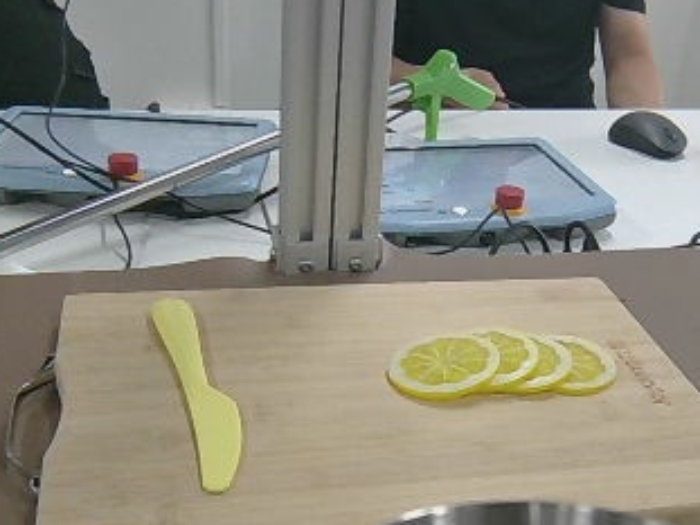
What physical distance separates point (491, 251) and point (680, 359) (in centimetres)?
39.7

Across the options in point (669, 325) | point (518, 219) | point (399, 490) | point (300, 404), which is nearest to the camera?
point (399, 490)

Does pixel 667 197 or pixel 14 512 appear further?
pixel 667 197

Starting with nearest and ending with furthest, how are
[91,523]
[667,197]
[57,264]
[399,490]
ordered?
[91,523] → [399,490] → [57,264] → [667,197]

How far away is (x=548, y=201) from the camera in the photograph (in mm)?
1058

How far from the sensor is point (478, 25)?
1.676 m

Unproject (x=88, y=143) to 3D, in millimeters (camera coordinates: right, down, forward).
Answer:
(-271, -122, 1141)

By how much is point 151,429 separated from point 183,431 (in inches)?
0.57

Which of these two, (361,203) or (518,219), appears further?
(518,219)

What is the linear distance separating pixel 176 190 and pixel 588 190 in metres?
0.415

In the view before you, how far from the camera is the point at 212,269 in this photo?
68.0 centimetres

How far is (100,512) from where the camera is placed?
433 mm

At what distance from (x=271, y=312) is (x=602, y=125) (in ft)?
3.053

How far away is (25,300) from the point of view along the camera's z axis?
25.25 inches

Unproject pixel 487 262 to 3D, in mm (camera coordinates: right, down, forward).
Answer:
(94, 0, 715)

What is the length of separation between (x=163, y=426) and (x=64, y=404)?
0.051m

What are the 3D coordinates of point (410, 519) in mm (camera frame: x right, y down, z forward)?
(8, 36, 144)

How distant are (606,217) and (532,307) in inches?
17.92

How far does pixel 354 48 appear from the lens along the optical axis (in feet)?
2.062

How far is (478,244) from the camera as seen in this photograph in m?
1.002

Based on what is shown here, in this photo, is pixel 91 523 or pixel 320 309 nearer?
pixel 91 523

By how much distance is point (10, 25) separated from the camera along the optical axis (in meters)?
1.519

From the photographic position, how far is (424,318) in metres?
0.607
